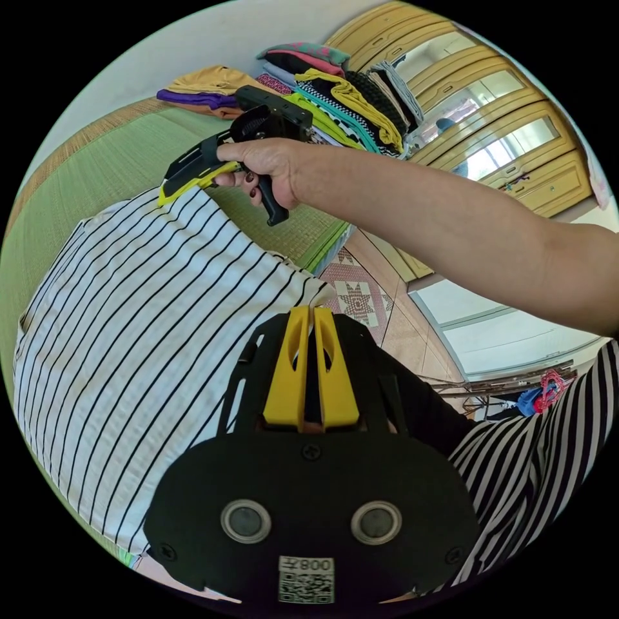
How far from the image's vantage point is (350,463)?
44 mm

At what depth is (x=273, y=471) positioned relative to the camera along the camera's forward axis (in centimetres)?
4.2

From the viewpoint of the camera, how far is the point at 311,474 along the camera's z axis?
4.1 cm

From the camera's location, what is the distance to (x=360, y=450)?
0.047 metres

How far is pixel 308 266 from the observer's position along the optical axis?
0.397 metres

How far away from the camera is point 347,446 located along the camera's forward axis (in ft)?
0.158

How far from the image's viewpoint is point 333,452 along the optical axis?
0.047 m
